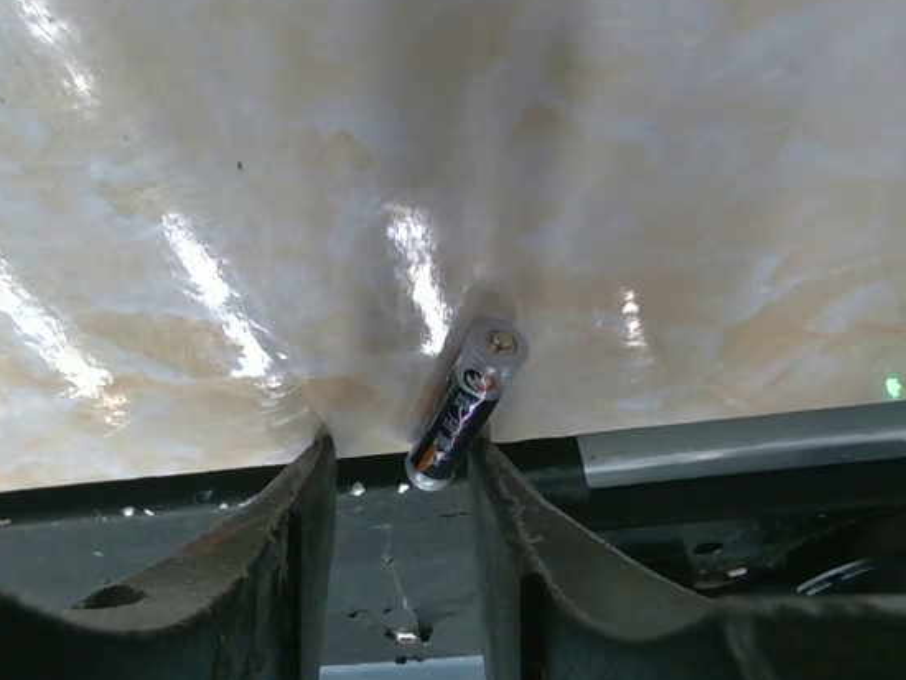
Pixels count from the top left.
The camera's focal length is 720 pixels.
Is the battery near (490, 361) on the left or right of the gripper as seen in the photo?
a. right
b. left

a

